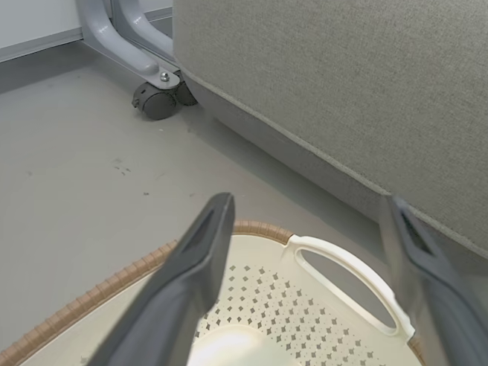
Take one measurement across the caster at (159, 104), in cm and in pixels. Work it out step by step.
Actual size ≈ 6.6 cm
Opposite edges: (134, 96), (176, 110)
Size in the image = √((176 − 134)² + (110 − 96)²) = 44 px
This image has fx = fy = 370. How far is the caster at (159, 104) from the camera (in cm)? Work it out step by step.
Depth = focal length × actual size / size in the image = 370 × 6.6 / 44 = 55.5 cm
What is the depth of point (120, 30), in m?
0.630
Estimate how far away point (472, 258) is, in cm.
39.9
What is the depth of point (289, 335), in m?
0.354
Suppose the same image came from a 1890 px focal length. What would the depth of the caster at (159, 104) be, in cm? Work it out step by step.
Depth = focal length × actual size / size in the image = 1890 × 6.6 / 44 = 283.5 cm
